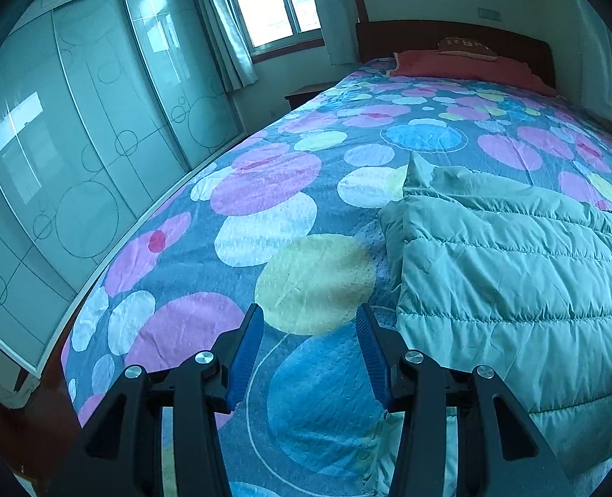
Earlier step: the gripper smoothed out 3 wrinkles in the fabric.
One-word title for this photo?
Bedroom
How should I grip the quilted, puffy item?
Pinch a fold of its fabric gently and lift slowly so it doesn't snag.
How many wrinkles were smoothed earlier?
3 wrinkles
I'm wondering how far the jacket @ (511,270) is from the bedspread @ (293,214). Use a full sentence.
Measured point to point, the bedspread @ (293,214) and the jacket @ (511,270) are 22.4 cm apart.
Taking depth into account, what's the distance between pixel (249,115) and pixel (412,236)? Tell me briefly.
The distance of pixel (249,115) from pixel (412,236) is about 245.8 cm.
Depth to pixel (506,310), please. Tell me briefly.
The camera's distance to pixel (506,310) comes out to 10.0 cm.
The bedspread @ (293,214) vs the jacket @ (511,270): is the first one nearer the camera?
no
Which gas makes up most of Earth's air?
Nitrogen
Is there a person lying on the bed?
No, nobody is there.
